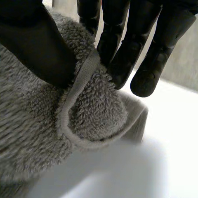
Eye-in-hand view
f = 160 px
What's the camera-distance offset of point (x=196, y=57) beyond point (x=191, y=165)?
272 millimetres

Guess how far point (x=185, y=128) is from the lens.
285 millimetres

At what distance from the camera does point (x=175, y=65) appear?
508 millimetres

distance camera point (x=195, y=104)
425 millimetres

From the camera's point of view, is point (x=187, y=90) more than 400 millimetres away? True or false?
true

